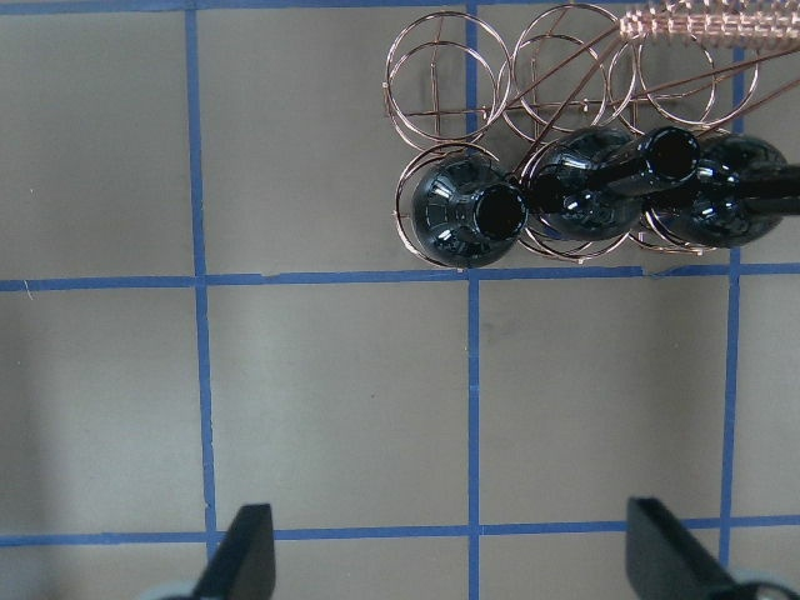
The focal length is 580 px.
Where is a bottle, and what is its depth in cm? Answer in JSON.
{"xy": [470, 213], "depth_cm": 26.7}
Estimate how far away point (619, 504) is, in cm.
54.0
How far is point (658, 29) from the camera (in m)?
0.202
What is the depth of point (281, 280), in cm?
51.7
